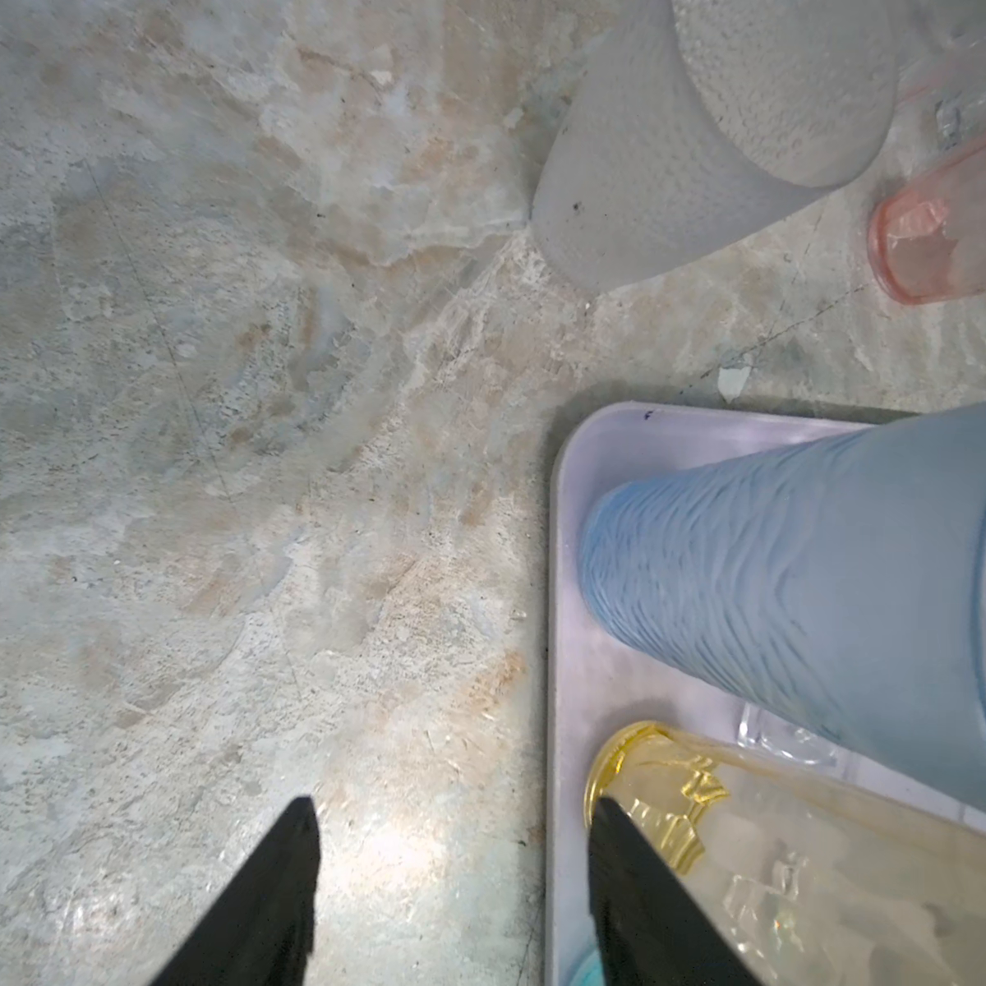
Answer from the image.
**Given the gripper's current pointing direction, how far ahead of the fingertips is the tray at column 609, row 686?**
It's 11.3 cm.

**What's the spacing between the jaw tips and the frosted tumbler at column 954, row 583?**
9.3 cm from the fingertips.

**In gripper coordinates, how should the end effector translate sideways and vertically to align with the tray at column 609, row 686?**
You'd move 6.7 cm right and 7.8 cm down.

